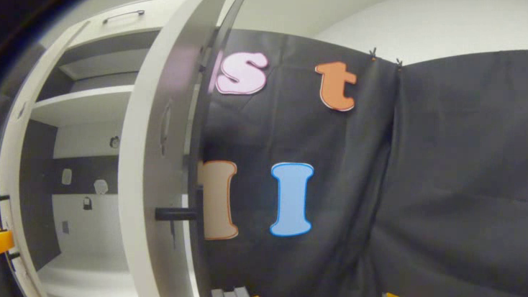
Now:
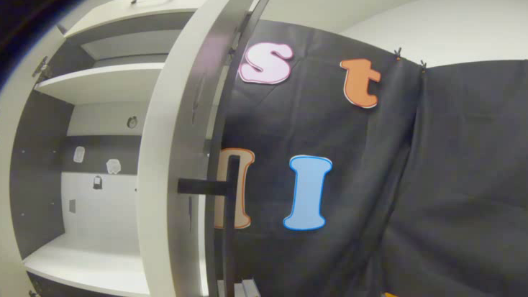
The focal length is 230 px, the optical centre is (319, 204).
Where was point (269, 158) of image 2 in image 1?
[251, 168]
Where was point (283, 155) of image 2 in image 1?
[265, 164]
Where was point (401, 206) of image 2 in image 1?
[386, 206]
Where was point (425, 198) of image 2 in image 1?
[409, 196]
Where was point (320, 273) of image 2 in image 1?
[312, 277]
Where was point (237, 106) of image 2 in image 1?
[216, 118]
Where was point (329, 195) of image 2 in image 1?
[312, 199]
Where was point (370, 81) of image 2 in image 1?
[346, 84]
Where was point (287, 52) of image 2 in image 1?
[262, 61]
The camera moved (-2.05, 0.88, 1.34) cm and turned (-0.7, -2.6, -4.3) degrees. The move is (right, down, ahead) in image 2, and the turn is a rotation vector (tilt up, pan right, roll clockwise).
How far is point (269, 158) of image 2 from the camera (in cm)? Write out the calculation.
Match in image 1: (251, 168)
Lens distortion: too large to triangulate
Depth by eye: about 77.9 cm
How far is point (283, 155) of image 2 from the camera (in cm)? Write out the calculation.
Match in image 1: (265, 164)
Lens distortion: too large to triangulate
Depth by eye: about 80.2 cm
